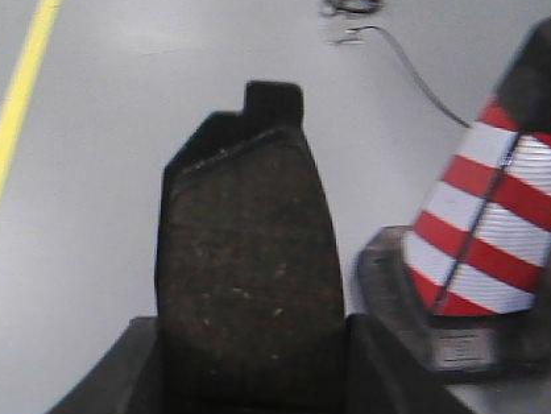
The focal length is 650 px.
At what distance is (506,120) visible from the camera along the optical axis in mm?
1031

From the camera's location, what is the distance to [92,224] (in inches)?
57.16

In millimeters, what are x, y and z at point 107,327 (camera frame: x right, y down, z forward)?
(-327, 235, 1264)

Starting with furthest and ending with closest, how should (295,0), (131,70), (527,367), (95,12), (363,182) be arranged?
(295,0) > (95,12) > (131,70) > (363,182) > (527,367)

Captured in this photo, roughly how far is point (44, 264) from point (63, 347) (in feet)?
0.709

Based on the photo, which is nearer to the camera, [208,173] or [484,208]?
[208,173]

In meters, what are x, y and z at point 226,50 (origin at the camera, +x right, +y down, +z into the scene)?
(-0.153, -0.486, 2.018)

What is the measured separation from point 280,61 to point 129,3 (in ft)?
1.934

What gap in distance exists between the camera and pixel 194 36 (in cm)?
206.0

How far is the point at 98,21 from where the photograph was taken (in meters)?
2.084

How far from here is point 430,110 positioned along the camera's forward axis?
1876mm

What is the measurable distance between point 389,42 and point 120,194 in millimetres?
1072

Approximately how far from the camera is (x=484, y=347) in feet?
4.067

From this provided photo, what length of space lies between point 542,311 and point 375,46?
1088mm

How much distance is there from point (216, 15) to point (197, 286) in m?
2.146

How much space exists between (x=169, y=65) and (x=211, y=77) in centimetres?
13.8

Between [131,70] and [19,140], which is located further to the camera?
[131,70]

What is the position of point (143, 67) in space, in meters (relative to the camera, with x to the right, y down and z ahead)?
(-0.391, -0.411, 1.911)

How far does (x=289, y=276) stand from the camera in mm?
136

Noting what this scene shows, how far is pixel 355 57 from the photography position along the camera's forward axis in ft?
6.717

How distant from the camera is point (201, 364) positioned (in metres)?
0.129

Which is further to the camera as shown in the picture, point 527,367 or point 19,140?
point 19,140

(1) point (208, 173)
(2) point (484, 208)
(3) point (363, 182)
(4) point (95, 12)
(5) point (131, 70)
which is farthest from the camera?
(4) point (95, 12)
